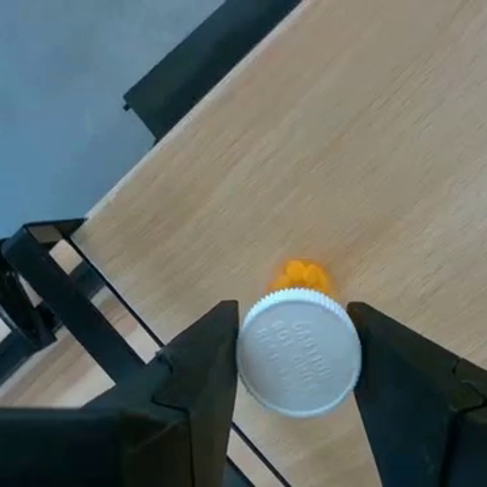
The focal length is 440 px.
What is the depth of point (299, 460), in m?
0.157
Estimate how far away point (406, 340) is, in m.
0.083
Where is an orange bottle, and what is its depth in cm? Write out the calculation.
Location: (296, 351)
Endpoints: (253, 306), (356, 383)
Size in the image = sqrt((356 - 253)**2 + (383 - 306)**2) = 129 px
Actual size ~ 2.7 cm
Distance from the camera = focal length * actual size / size in the image = 440 * 2.7 / 129 = 9.2 cm
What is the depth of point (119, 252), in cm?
15.4
